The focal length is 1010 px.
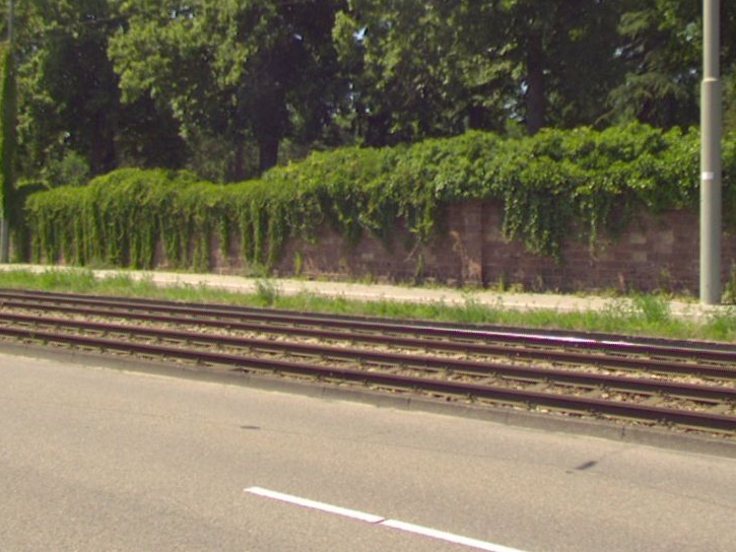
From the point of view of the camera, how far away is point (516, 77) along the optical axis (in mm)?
30840

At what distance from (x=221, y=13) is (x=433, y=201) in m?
15.7

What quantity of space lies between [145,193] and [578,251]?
1545cm

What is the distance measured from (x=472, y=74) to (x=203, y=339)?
17.8 metres

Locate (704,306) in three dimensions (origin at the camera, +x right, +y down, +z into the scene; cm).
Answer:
(519, 45, 1592)

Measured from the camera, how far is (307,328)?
14.7 m

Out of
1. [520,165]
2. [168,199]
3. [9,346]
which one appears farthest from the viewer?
[168,199]

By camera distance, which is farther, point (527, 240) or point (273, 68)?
point (273, 68)

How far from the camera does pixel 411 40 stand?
31.8 metres

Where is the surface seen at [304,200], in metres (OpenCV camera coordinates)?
(-1.68, -1.92, 26.23)

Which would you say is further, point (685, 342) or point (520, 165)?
point (520, 165)

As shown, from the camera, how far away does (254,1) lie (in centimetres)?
3169

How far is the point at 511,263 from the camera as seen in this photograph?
21979 millimetres

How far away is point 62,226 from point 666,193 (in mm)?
22815

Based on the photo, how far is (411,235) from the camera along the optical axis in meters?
23.9

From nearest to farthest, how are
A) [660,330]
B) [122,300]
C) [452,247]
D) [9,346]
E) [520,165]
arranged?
[9,346] → [660,330] → [122,300] → [520,165] → [452,247]

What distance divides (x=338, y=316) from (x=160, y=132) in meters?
33.9

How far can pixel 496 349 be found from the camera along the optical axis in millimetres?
12623

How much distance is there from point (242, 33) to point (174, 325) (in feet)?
59.6

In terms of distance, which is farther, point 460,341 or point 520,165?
point 520,165

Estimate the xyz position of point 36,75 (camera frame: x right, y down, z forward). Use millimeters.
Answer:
(-14082, -8232, 42026)

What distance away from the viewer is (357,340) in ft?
41.6

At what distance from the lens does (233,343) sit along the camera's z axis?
11868 mm
